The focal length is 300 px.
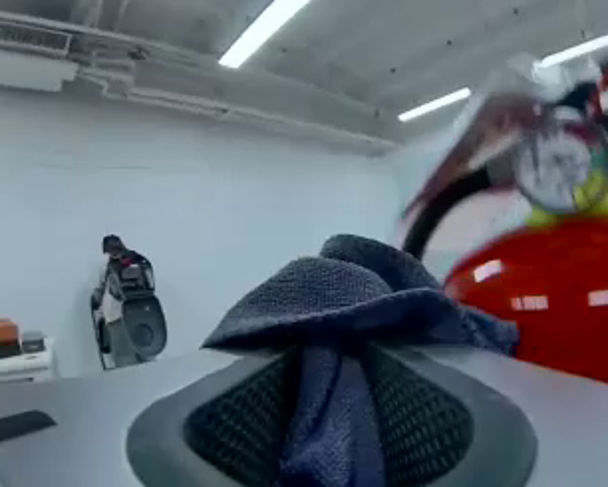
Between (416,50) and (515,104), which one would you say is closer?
(515,104)

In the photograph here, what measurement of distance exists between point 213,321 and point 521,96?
382.0 centimetres

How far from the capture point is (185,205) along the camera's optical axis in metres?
3.443

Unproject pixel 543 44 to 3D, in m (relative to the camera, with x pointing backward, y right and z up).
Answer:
(-3.034, 3.610, 2.862)

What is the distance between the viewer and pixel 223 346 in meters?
0.098

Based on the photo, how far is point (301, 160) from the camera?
4.537 meters

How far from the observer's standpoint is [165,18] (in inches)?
99.33

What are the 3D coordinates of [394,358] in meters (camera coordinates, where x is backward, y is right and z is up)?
(-0.087, 0.026, -0.035)

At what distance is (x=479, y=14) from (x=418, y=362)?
184.12 inches

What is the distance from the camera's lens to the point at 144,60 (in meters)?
2.572

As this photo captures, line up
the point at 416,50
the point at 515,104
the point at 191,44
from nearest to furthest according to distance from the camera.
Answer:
the point at 515,104 → the point at 191,44 → the point at 416,50

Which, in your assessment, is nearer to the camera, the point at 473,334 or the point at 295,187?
the point at 473,334

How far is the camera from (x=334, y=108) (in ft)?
14.929

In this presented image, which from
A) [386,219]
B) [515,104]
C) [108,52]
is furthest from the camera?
[386,219]

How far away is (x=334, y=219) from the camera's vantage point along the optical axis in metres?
4.883

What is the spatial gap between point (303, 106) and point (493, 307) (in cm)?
452.9

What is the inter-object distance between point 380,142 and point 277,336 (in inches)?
218.12

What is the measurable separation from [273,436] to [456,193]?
0.127 metres

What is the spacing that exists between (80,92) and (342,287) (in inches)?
153.65

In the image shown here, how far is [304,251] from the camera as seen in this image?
176.79 inches

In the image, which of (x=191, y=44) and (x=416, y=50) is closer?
(x=191, y=44)

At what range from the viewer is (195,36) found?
2.914m

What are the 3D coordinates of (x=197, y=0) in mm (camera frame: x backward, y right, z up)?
(-2380, -1163, 2392)
